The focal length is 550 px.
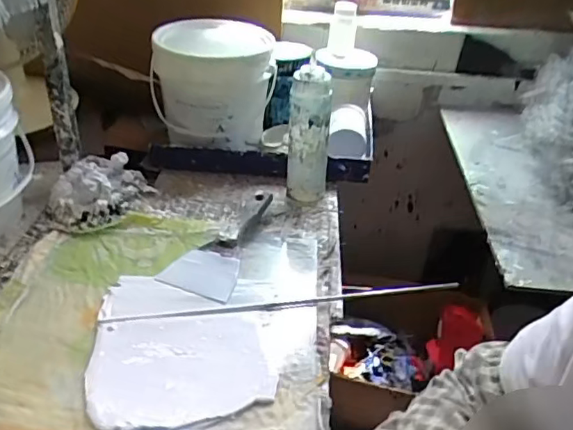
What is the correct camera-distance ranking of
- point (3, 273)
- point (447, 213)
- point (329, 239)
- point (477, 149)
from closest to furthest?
1. point (3, 273)
2. point (329, 239)
3. point (477, 149)
4. point (447, 213)

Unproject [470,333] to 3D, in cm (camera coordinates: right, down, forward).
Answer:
(40.3, 26.0, 120.7)

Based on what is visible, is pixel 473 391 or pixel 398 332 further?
pixel 398 332

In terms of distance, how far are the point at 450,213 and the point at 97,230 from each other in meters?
0.875

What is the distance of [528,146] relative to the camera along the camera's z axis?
3.178 feet

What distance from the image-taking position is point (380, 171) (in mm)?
1264

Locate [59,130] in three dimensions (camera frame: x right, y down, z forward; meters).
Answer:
(-0.333, -0.124, 0.808)

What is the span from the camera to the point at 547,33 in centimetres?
109.2

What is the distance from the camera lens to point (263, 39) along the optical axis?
3.131 feet

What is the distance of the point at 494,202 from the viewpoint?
33.80 inches

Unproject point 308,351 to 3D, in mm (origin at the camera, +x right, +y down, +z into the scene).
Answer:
(23, 146, 590)

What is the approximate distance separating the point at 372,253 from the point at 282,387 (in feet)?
2.729

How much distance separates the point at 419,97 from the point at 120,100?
61.6 cm

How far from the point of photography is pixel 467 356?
0.397m

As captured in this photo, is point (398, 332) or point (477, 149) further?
point (398, 332)

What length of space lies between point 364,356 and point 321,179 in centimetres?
57.5

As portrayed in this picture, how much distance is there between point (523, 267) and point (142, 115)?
0.726 metres

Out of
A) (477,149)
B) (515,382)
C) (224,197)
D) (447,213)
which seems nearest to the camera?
(515,382)

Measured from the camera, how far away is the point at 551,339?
32.6 cm

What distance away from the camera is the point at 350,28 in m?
1.032

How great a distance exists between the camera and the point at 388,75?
3.632ft

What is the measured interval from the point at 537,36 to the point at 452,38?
0.538 ft

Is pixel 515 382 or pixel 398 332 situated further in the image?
pixel 398 332
